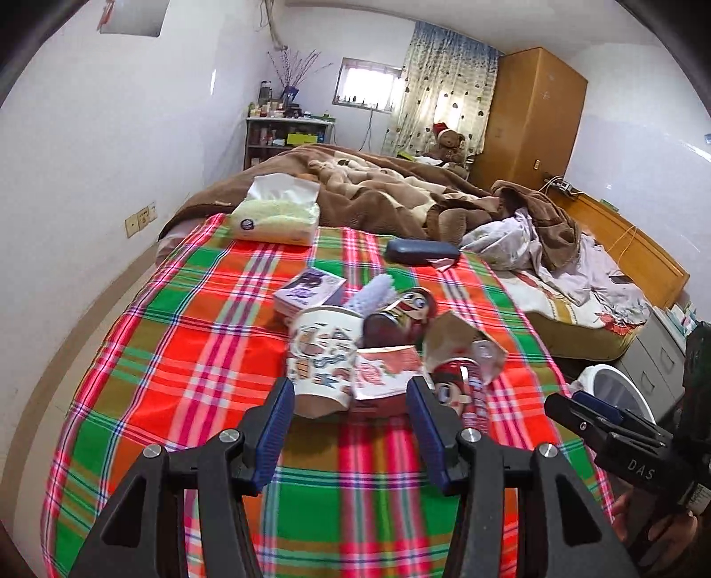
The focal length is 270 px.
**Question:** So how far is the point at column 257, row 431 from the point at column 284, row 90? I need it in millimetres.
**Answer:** 2820

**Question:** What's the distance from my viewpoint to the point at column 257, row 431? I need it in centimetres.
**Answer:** 7.8

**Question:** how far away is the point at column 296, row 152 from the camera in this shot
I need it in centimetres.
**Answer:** 110.8

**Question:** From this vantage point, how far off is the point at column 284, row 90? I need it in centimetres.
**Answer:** 186.1

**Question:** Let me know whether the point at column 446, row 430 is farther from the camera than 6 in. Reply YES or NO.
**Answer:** NO.

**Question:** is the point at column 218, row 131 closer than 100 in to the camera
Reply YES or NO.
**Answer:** YES.

